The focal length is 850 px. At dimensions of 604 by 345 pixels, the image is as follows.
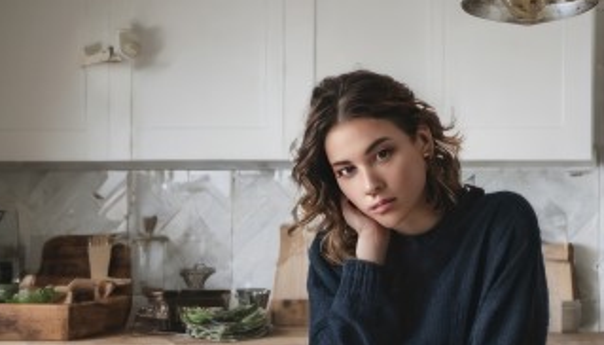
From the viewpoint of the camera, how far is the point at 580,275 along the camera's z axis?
120 inches

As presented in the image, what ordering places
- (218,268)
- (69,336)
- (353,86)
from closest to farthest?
(353,86)
(69,336)
(218,268)

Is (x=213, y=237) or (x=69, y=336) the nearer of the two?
(x=69, y=336)

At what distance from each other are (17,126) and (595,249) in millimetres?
2082

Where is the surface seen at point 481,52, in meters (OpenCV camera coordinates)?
(0.60, -0.40, 2.81)

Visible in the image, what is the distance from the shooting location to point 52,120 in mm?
3016

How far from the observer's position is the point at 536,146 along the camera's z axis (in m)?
2.77

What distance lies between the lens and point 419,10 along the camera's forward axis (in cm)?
284

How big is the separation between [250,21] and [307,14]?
7.6 inches

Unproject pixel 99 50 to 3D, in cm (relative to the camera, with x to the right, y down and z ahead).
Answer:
(-67, -41, 298)

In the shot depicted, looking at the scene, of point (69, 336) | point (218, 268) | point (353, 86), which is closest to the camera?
point (353, 86)

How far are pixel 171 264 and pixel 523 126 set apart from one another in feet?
4.62

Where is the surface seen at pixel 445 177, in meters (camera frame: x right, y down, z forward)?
(0.29, 0.01, 1.68)

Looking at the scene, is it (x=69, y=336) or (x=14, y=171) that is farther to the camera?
(x=14, y=171)

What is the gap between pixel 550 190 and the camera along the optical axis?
121 inches

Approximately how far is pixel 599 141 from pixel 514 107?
489 mm

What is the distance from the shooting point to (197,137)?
9.64ft

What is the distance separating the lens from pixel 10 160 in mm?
3031

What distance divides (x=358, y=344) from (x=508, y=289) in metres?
0.31

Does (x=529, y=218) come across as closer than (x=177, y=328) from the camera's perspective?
Yes

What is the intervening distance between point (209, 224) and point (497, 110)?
3.82 feet

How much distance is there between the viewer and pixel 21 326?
8.83 ft

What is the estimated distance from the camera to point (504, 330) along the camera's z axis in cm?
149
